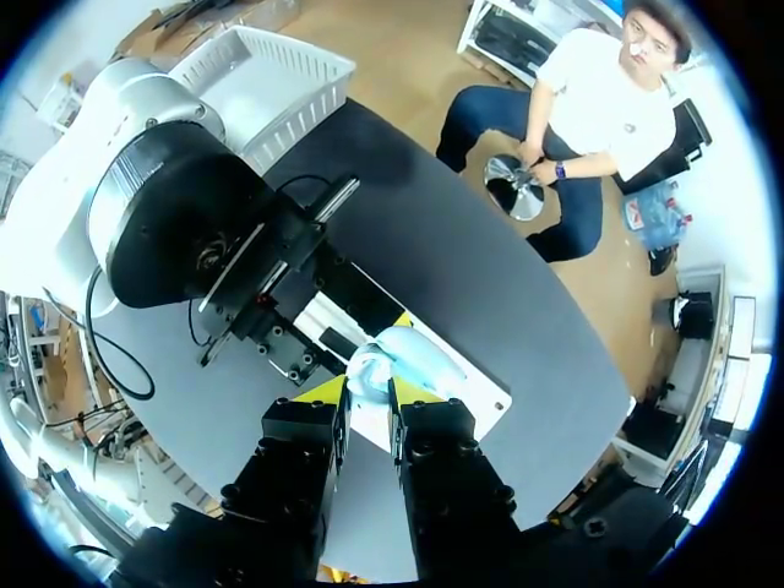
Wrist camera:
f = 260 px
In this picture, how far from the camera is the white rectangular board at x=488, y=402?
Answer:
Around 303 mm
